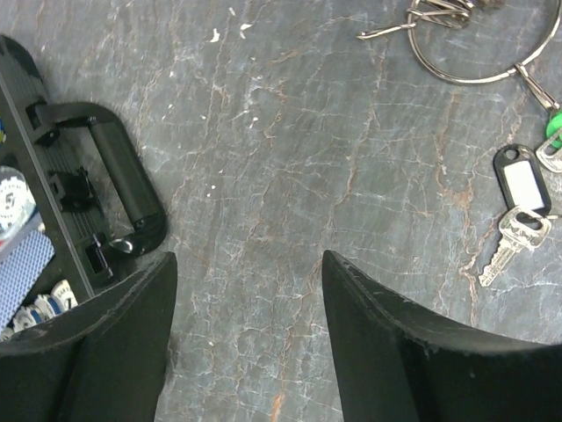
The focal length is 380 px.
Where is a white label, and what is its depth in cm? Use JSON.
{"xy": [519, 175], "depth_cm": 22.8}
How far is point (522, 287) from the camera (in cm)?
22.9
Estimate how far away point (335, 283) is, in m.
0.126
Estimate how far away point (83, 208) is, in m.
0.291
